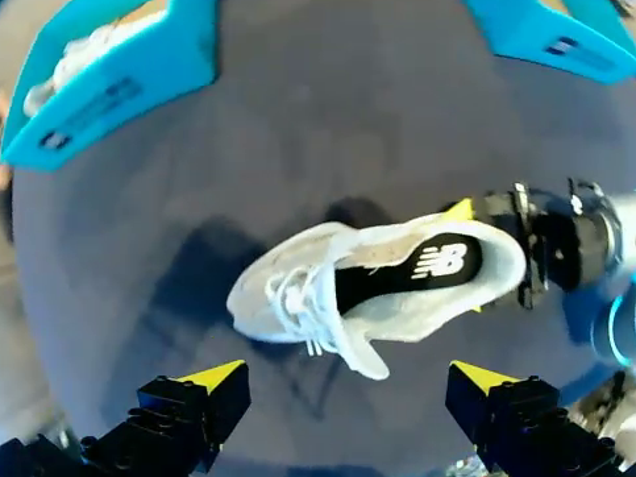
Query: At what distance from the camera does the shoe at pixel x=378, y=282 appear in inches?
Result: 10.8 inches.
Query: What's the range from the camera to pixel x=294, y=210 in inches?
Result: 12.3 inches.
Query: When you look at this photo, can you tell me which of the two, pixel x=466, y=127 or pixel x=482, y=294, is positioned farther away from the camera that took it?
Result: Pixel x=466, y=127.
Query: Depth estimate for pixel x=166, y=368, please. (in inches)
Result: 12.7 inches.
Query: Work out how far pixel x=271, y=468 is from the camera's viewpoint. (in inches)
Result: 12.7 inches.
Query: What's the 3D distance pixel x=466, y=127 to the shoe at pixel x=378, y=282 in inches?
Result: 9.1 inches.
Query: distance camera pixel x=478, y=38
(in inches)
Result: 11.7 inches.
